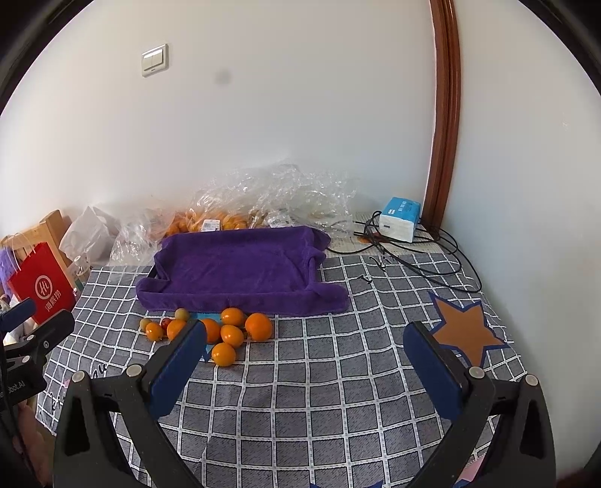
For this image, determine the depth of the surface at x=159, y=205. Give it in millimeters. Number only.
619
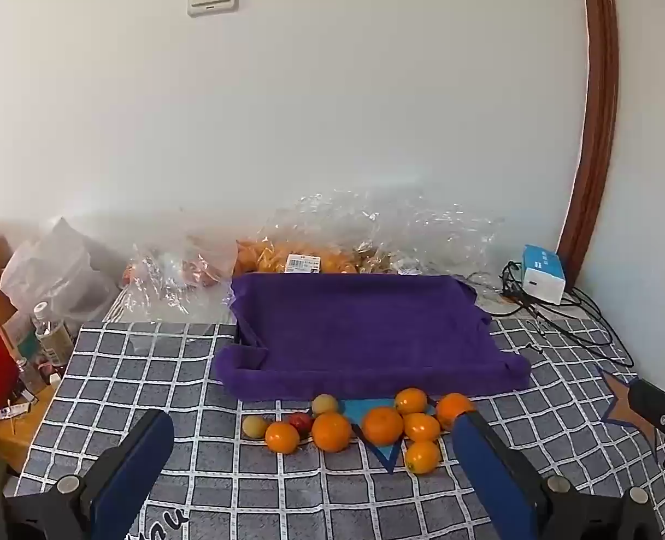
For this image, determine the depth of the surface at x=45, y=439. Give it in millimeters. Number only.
233
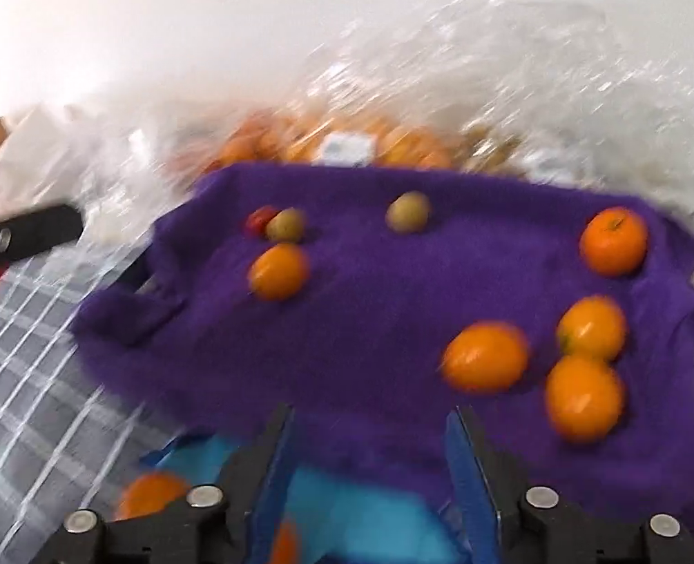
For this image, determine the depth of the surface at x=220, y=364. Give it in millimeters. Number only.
227
